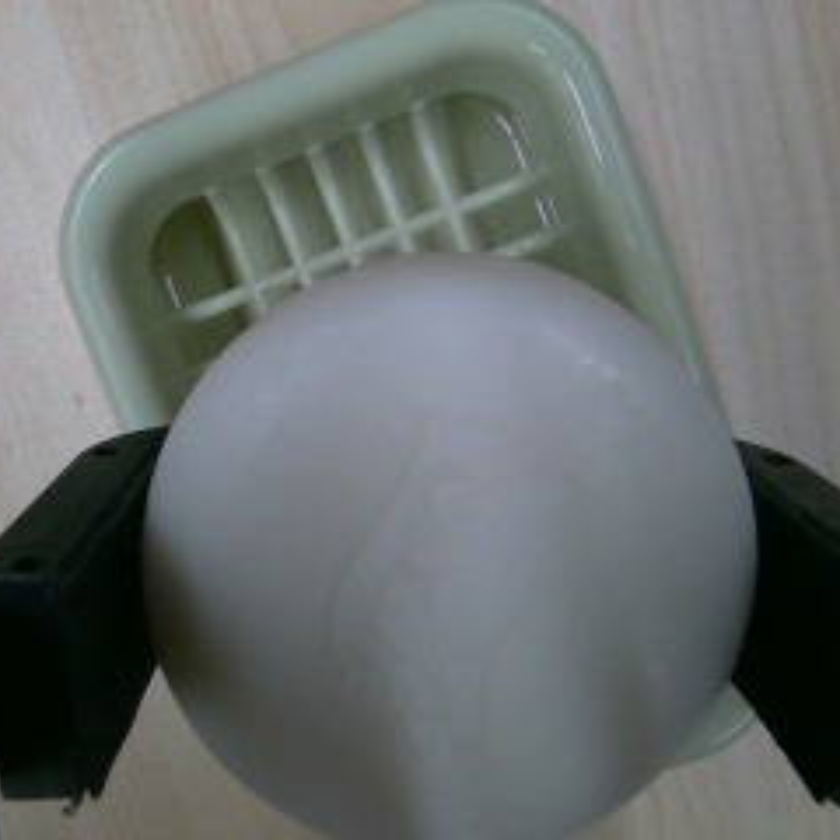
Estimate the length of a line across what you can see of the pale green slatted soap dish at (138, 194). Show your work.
Real size: about 8.5 cm
Edge pixels: (62, 231), (645, 189)
Apparent size = sqrt((645 - 62)^2 + (231 - 189)^2) = 585 px
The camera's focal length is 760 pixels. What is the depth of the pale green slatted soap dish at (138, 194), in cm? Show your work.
Distance = focal length * real size / apparent size = 760 * 8.5 / 585 = 11.0 cm
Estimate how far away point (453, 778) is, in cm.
7.1
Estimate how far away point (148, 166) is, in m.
0.109
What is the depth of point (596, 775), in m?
0.072
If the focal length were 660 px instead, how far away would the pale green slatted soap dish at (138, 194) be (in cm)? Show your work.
Distance = focal length * real size / apparent size = 660 * 8.5 / 585 = 9.6 cm
